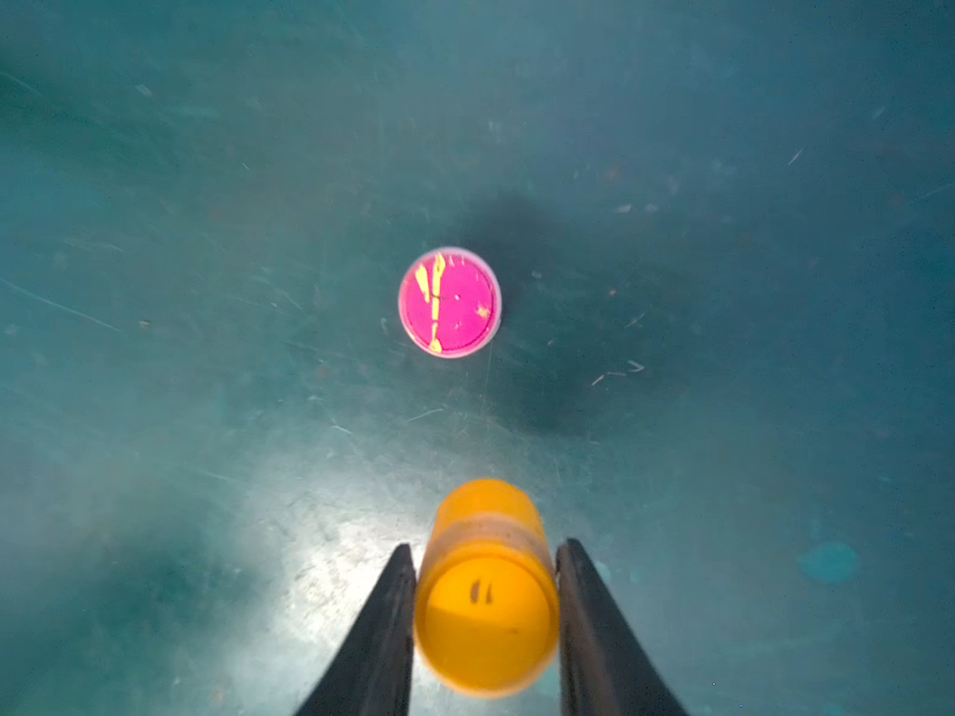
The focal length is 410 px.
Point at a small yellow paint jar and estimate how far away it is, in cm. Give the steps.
Position in the image: (488, 595)
Edges: (417, 583), (557, 594)
Apparent size = √((557 − 417)² + (594 − 583)²) = 140 px
Actual size ≈ 2.9 cm
Distance = focal length × actual size / apparent size = 410 × 2.9 / 140 = 8.5 cm
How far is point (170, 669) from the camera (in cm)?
17.6
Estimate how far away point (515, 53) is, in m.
0.167
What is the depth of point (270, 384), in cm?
17.3
